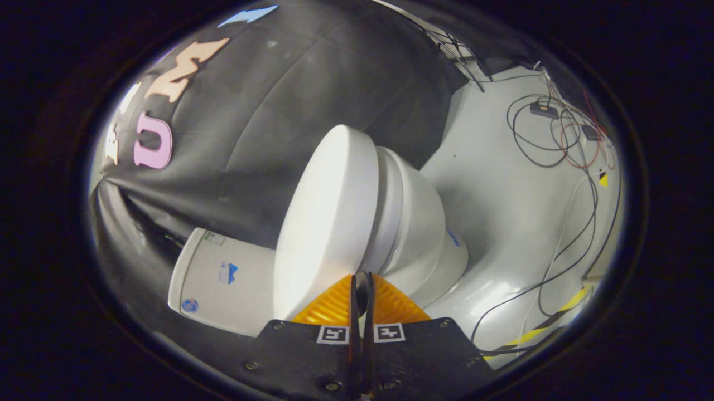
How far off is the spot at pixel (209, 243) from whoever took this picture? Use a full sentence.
From the look of it, the spot at pixel (209, 243) is 0.445 meters from the camera.
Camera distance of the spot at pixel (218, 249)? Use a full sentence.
The spot at pixel (218, 249) lies at roughly 0.452 meters from the camera.
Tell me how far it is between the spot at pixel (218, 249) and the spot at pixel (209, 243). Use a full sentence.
The vector from the spot at pixel (218, 249) to the spot at pixel (209, 243) has a length of 0.047 meters.
